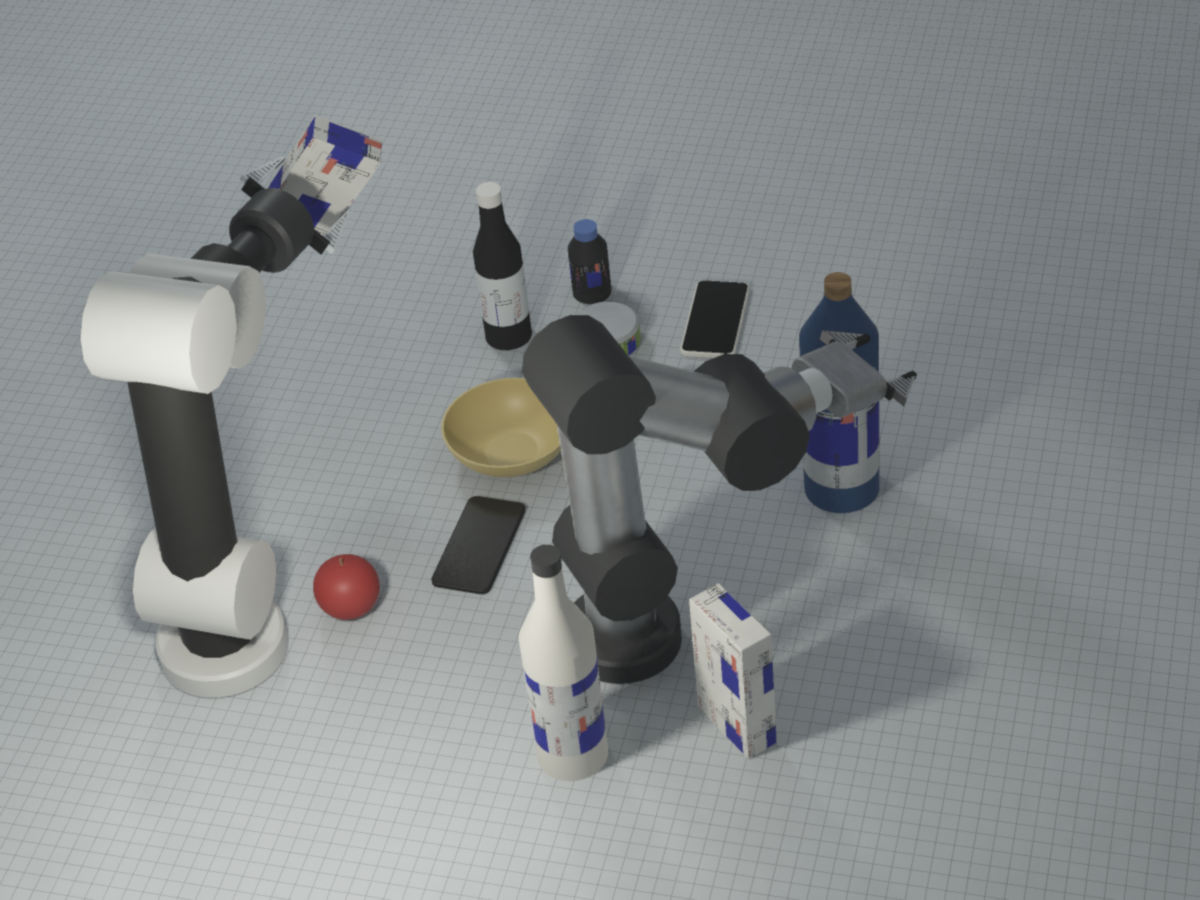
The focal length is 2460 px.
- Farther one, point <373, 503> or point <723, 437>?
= point <373, 503>
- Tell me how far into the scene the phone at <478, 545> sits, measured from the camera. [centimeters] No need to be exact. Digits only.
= 284
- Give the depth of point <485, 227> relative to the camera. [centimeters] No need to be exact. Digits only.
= 299
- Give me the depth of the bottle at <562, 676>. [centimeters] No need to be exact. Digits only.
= 247
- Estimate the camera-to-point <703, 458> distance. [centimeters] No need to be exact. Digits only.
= 293
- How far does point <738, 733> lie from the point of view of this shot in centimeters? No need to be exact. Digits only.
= 258
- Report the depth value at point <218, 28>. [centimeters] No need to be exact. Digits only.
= 370
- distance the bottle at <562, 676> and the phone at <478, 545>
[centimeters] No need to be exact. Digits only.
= 40
